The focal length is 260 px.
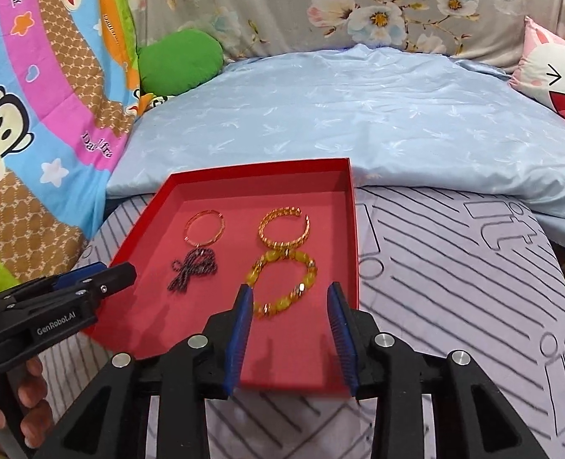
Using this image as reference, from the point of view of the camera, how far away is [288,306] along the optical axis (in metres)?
0.219

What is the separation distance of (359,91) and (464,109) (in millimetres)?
227

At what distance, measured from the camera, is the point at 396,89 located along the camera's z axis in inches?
18.95

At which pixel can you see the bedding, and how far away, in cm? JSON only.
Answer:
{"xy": [457, 281], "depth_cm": 19.8}

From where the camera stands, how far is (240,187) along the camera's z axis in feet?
1.090

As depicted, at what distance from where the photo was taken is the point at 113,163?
43.2 cm

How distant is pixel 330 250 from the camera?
0.833 ft

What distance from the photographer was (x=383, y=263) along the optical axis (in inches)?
9.11

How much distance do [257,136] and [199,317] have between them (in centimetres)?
28.6

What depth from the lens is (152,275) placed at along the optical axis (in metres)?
0.273

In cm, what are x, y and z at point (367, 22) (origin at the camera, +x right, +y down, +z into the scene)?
(30.2, -75.8, 69.3)

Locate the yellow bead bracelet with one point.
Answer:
(284, 285)

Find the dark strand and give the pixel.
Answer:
[194, 269]

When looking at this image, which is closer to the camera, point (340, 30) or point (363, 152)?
point (363, 152)

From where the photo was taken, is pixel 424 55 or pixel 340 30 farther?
pixel 340 30

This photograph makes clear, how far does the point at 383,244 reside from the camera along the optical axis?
9.71 inches

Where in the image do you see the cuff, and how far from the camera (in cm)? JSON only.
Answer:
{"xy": [285, 228], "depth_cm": 28.8}

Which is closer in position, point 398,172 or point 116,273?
point 116,273

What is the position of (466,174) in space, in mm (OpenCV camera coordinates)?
(228, -69, 260)

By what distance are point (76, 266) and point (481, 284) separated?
1.731 feet

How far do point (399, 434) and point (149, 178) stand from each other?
0.423 metres
